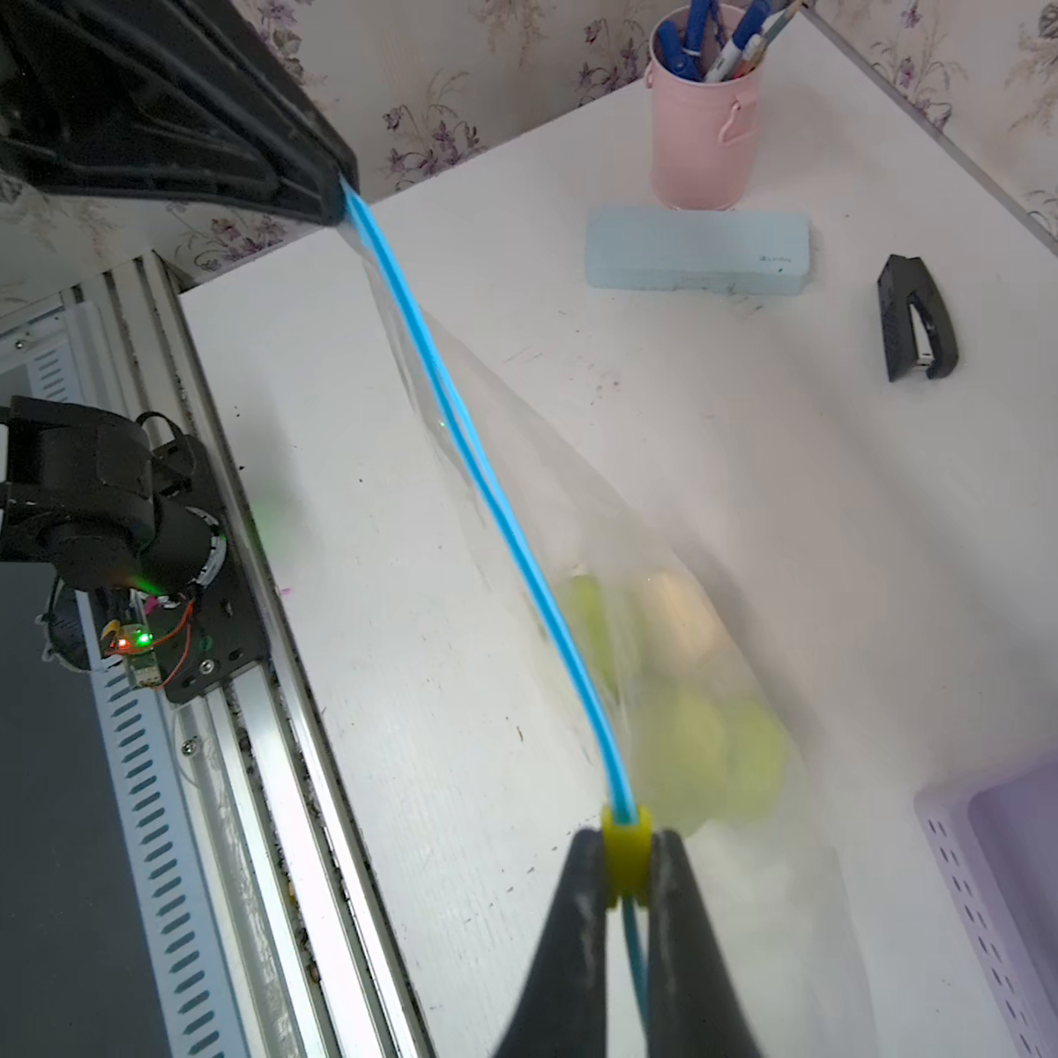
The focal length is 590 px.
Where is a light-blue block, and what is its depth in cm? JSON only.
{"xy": [652, 248], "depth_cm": 52.7}
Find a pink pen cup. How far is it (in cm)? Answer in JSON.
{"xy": [705, 119], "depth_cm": 49.2}
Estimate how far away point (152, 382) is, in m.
0.522
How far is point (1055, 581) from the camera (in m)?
0.429
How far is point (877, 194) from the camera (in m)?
0.570
